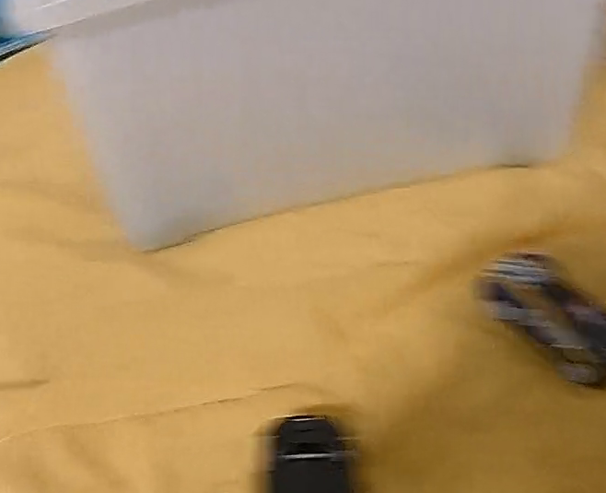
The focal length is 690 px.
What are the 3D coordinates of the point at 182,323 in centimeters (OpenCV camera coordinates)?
(-4.9, 3.0, 27.9)

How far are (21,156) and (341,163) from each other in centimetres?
20.8

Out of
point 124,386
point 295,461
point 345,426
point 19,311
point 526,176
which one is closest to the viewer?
point 295,461

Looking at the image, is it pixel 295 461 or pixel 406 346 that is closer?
pixel 295 461

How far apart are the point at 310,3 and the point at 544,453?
0.619 ft

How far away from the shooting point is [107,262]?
0.321 metres

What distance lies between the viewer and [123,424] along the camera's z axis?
0.790 feet

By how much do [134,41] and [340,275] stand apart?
12.8cm

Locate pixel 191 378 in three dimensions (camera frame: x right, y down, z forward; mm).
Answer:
(-42, 47, 253)

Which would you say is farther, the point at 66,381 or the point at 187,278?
the point at 187,278

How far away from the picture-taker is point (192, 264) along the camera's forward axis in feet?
1.025

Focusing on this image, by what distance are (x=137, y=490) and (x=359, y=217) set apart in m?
0.162

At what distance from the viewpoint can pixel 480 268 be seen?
27.3cm

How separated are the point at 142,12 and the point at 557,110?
0.671 feet

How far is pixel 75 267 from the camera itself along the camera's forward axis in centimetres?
31.9

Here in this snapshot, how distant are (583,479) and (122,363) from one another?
178 millimetres

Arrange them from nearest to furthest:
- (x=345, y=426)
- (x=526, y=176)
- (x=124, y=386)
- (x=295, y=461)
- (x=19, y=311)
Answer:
(x=295, y=461) < (x=345, y=426) < (x=124, y=386) < (x=19, y=311) < (x=526, y=176)

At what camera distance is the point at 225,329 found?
0.270m

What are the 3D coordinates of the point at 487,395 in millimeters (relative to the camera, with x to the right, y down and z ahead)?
(64, 52, 230)

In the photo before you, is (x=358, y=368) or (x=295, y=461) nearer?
(x=295, y=461)

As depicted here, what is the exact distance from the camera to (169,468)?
0.224m

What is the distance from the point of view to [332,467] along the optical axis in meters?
0.202

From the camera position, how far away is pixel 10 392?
0.259 m
